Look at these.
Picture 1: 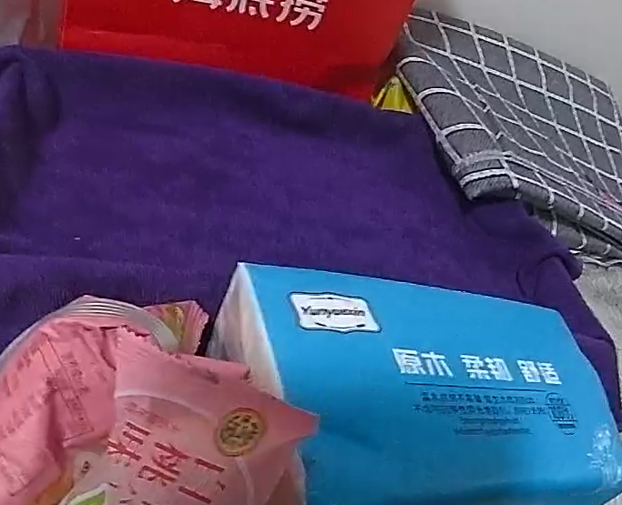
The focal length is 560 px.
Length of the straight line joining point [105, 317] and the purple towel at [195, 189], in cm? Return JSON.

{"answer_cm": 16.3}

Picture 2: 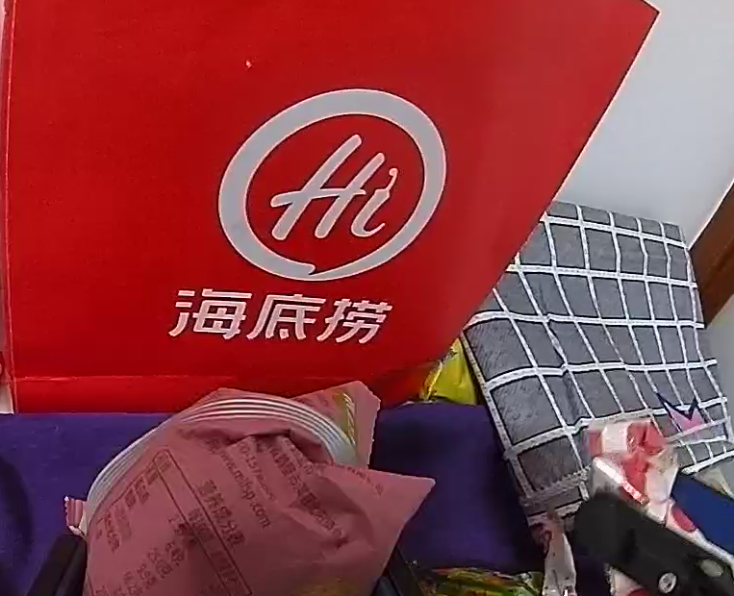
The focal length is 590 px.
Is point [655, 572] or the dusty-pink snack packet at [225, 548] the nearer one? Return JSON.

{"answer": "dusty-pink snack packet at [225, 548]"}

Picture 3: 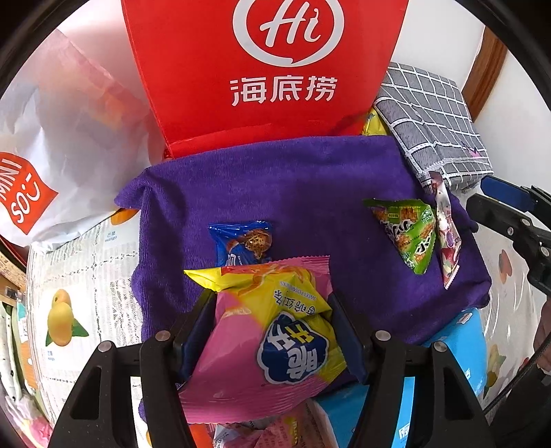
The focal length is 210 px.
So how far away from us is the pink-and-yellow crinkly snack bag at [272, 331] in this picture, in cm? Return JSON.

{"answer_cm": 8.0}

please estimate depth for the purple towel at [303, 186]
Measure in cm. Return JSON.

{"answer_cm": 20.8}

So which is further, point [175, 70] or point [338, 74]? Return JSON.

{"answer": "point [338, 74]"}

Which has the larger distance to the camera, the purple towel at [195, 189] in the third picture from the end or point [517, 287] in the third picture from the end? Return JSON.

{"answer": "point [517, 287] in the third picture from the end"}

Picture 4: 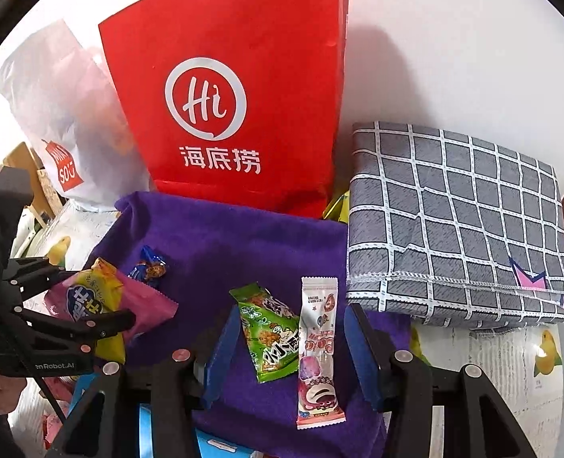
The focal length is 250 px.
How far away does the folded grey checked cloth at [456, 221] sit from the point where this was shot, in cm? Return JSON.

{"answer_cm": 20.9}

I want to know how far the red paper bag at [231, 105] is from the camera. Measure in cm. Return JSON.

{"answer_cm": 18.7}

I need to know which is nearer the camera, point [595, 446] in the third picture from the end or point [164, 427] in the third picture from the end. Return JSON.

{"answer": "point [164, 427] in the third picture from the end"}

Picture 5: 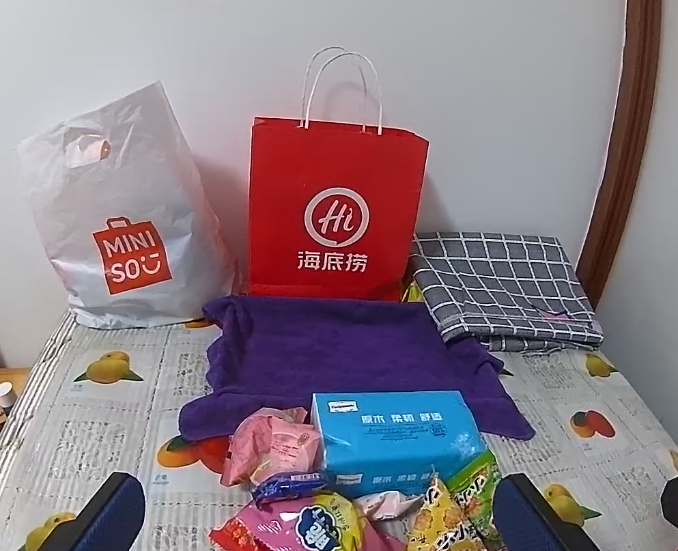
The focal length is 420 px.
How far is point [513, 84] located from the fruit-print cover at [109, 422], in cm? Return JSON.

{"answer_cm": 78.8}

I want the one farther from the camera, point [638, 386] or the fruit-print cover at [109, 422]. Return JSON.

{"answer": "point [638, 386]"}

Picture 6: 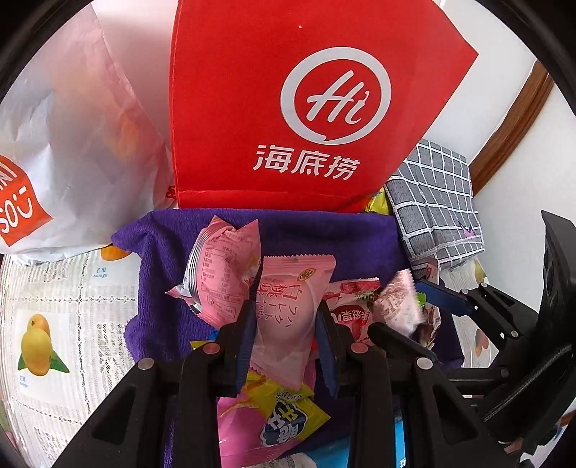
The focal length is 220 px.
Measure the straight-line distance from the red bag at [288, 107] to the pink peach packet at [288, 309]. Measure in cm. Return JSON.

{"answer_cm": 12.8}

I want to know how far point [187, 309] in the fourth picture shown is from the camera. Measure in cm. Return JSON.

{"answer_cm": 22.4}

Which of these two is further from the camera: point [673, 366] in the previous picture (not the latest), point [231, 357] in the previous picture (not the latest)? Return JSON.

{"answer": "point [673, 366] in the previous picture (not the latest)"}

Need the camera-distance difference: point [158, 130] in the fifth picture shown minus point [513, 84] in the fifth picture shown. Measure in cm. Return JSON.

{"answer_cm": -21.8}

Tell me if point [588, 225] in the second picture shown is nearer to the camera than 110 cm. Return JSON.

{"answer": true}

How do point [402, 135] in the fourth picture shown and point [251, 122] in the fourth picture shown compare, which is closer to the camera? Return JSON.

{"answer": "point [251, 122] in the fourth picture shown"}

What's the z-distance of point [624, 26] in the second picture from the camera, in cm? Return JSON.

{"answer_cm": 20.4}

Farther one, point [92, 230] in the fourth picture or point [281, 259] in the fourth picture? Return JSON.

{"answer": "point [92, 230] in the fourth picture"}

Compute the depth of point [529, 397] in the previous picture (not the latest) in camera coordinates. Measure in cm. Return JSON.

{"answer_cm": 51.0}

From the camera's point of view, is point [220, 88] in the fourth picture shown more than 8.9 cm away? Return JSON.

{"answer": true}

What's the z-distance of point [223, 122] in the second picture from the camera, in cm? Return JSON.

{"answer_cm": 17.2}

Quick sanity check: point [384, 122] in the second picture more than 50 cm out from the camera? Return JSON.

{"answer": false}

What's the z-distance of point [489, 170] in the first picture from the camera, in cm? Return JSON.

{"answer_cm": 37.0}

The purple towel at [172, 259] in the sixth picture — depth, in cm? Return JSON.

{"answer_cm": 17.5}

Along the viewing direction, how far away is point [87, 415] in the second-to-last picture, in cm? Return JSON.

{"answer_cm": 38.1}

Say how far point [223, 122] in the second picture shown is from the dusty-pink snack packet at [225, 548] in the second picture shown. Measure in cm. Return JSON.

{"answer_cm": 12.9}

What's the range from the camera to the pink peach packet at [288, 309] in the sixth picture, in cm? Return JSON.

{"answer_cm": 11.4}

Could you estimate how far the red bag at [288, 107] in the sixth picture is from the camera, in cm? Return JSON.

{"answer_cm": 12.8}

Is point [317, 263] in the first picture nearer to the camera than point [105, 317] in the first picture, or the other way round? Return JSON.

{"answer": "point [105, 317] in the first picture"}

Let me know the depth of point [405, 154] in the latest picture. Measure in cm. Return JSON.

{"answer_cm": 19.2}

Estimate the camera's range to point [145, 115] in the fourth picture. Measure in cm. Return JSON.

{"answer_cm": 21.2}

